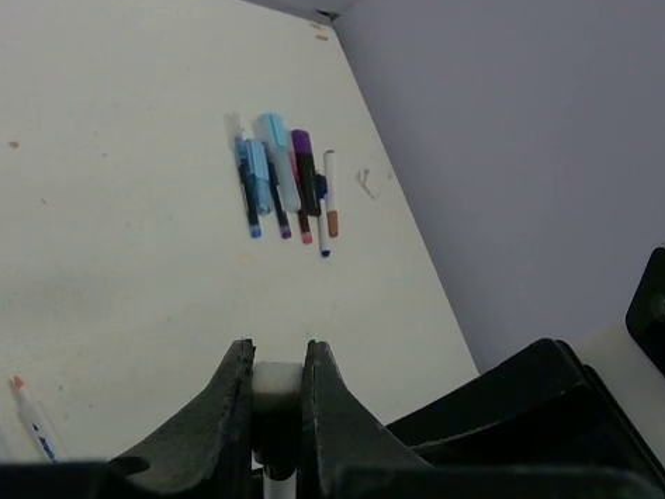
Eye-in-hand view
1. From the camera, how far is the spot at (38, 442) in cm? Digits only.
33.4
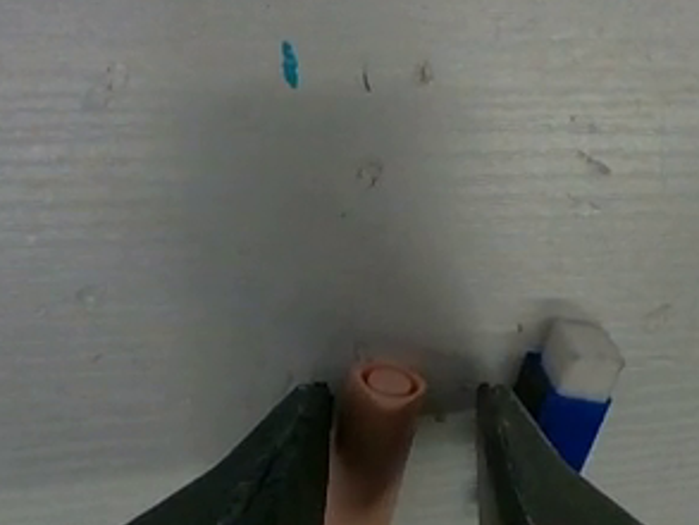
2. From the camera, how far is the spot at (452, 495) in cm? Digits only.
16.3
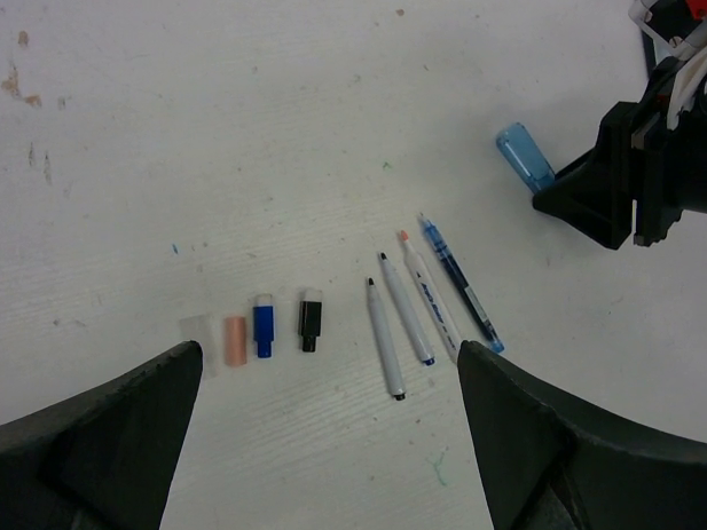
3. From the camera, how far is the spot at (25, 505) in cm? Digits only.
6.7
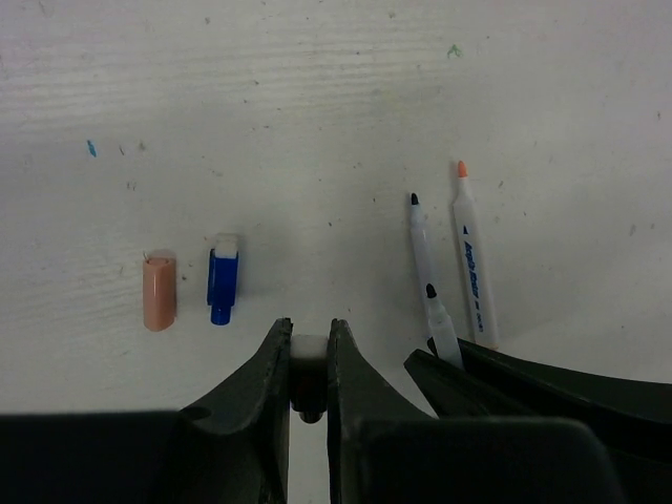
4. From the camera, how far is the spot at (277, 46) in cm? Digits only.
16.4
